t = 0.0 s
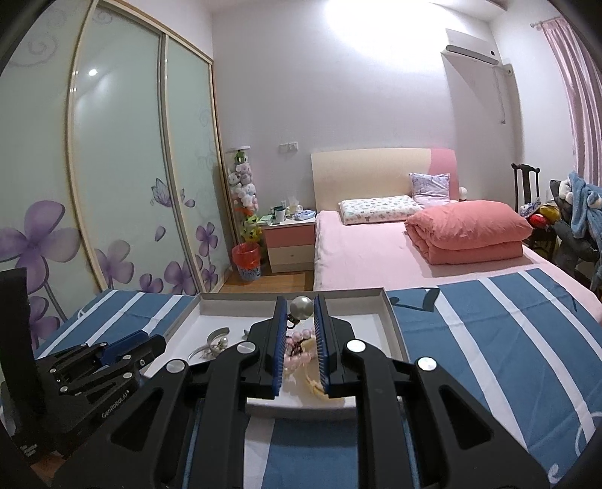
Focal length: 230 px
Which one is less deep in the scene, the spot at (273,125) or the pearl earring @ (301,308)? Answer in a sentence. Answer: Looking at the spot at (273,125) and the pearl earring @ (301,308), the camera sits closer to the pearl earring @ (301,308).
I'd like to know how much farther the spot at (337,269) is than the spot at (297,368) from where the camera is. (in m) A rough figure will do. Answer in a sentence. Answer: Behind the spot at (297,368), at a greater camera distance, sits the spot at (337,269), by 0.9 m.
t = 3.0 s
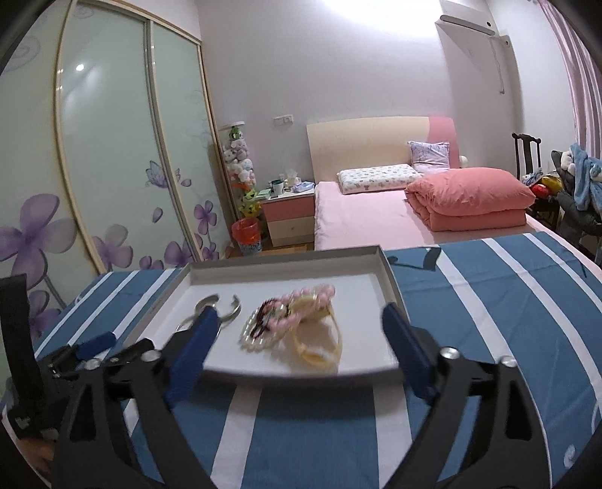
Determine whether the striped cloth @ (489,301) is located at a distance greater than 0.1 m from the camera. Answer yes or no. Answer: Yes
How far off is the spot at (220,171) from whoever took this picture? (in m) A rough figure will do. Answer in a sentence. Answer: The spot at (220,171) sits 2.1 m from the camera.
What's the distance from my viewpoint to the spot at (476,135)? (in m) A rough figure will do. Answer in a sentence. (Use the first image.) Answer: The image puts the spot at (476,135) at a depth of 1.8 m.
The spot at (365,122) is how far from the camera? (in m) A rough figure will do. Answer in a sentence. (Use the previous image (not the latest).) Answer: In camera coordinates, the spot at (365,122) has a depth of 1.9 m.
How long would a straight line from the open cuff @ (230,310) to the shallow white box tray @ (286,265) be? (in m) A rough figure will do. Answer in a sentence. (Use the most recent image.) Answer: Taking depth into account, the open cuff @ (230,310) and the shallow white box tray @ (286,265) are 0.1 m apart.
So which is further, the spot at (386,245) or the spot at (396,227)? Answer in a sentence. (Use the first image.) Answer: Ranking the spot at (386,245) and the spot at (396,227) by depth, the farther comes out as the spot at (396,227).
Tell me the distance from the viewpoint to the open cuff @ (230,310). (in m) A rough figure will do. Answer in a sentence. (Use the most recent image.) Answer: From where the picture was taken, the open cuff @ (230,310) is about 0.3 m away.
